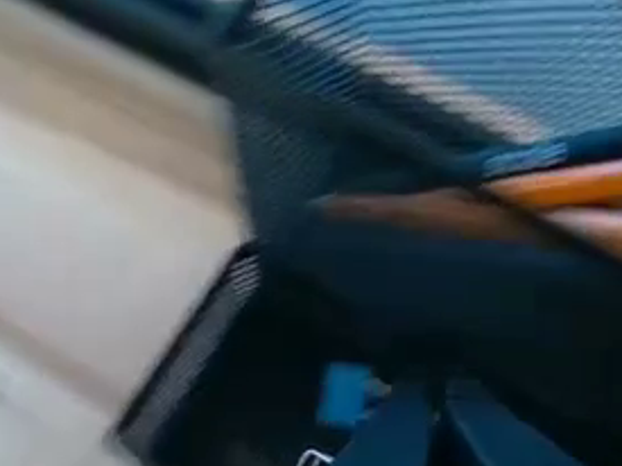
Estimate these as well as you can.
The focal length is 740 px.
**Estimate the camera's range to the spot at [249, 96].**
4.8 in

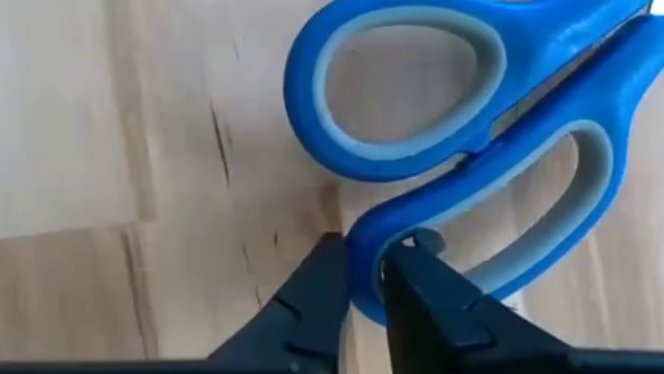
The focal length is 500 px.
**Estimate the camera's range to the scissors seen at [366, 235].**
4.1 in

